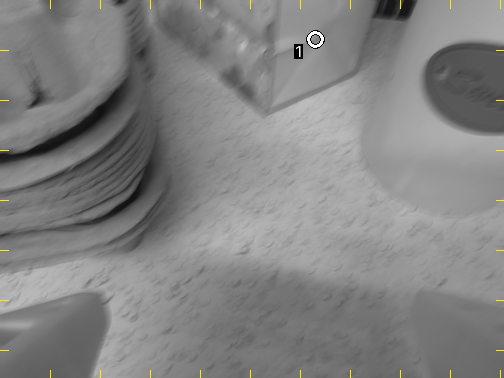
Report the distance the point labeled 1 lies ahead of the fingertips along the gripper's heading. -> Estimated 19 centimetres.
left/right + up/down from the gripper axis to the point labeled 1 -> 4 centimetres to the right and 7 centimetres up should do it.
